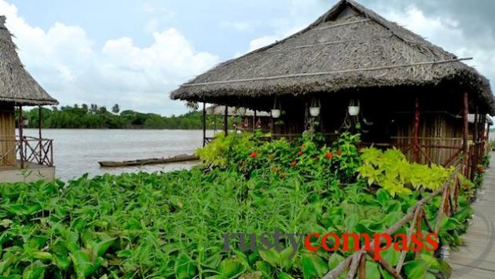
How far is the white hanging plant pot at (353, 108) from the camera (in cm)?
502.0
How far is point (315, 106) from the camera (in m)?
5.422
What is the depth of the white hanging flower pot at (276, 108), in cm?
600.8
